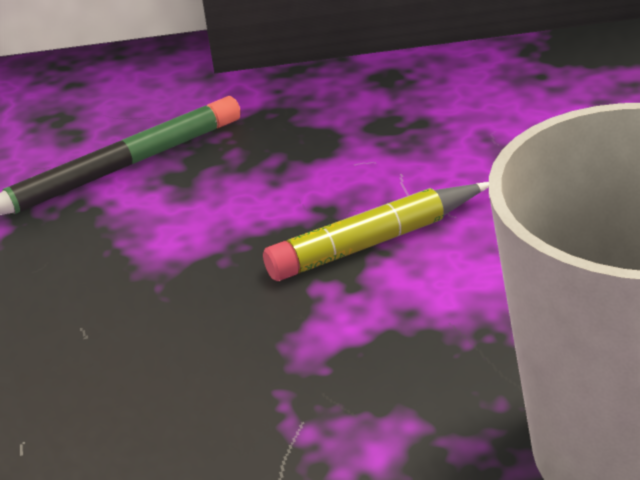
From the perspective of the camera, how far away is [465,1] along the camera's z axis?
0.526m

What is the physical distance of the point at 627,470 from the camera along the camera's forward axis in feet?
0.961

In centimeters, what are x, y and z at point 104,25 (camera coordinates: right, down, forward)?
(-9.7, -9.7, 53.8)

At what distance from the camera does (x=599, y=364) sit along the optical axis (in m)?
0.271

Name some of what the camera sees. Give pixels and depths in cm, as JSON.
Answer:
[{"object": "pen", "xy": [117, 156], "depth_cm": 46.7}]

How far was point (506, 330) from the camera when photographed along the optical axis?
37.3 cm

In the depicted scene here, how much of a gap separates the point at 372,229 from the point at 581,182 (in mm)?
109

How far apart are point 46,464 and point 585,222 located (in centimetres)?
16.8

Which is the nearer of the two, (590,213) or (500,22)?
(590,213)

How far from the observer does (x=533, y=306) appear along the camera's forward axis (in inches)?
10.82

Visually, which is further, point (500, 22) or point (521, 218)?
point (500, 22)

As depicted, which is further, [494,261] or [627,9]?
[627,9]

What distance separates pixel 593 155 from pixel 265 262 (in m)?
0.135

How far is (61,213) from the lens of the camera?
45.2 cm

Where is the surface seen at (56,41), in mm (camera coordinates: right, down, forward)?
(-120, -90, 540)

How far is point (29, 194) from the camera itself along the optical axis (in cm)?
45.1

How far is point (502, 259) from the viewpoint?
0.929ft

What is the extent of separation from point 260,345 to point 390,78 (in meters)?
0.178
